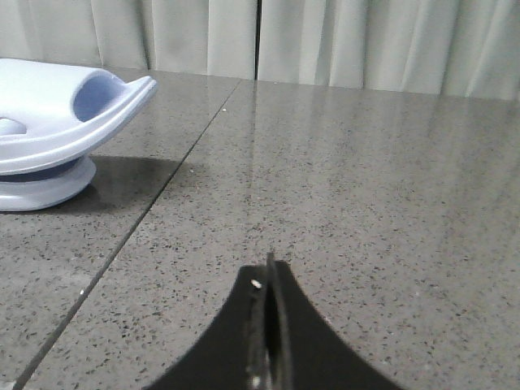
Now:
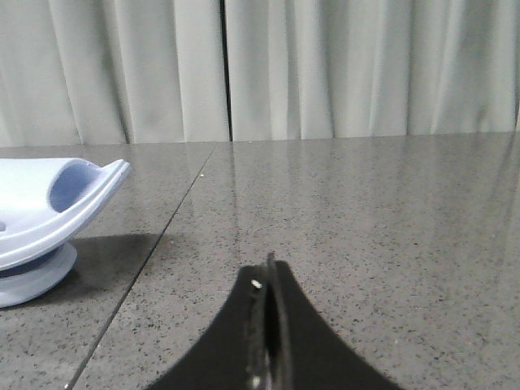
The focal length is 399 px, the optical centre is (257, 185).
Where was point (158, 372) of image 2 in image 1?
[175, 290]
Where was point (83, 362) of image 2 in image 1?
[99, 272]
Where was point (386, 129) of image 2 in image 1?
[419, 86]
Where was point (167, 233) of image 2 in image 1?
[187, 162]
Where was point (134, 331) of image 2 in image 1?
[151, 249]
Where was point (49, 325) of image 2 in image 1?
[66, 233]
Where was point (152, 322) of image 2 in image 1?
[170, 244]
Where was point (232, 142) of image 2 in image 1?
[257, 81]
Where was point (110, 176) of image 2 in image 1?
[136, 93]
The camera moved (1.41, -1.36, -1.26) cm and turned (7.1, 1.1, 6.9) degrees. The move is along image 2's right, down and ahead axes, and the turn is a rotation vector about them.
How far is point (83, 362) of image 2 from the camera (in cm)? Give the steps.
Match in image 1: (99, 272)
Lens distortion: small
With the camera's turn undone = (99, 272) rotated by (-7.1, -1.1, -6.9) degrees = (99, 346)
Parallax in x = 99 - 83 = 16 px
Pixels from centre = 99 - 257 = -158 px
Depth = (focal length × move right - pixels from centre × move ahead) / parallax = (399 × 1.41 - (-158) × (-1.26)) / 16 = (562.59 - 199.08) / 16 = 363.51 / 16 = 22.7 cm
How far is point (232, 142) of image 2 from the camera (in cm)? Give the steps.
Match in image 1: (257, 81)
Lens distortion: small
With the camera's turn undone = (257, 81) rotated by (-7.1, -1.1, -6.9) degrees = (240, 133)
Parallax in y = 133 - 142 = -9 px, too small to triangulate
Depth by eye ≈ 74.9 cm
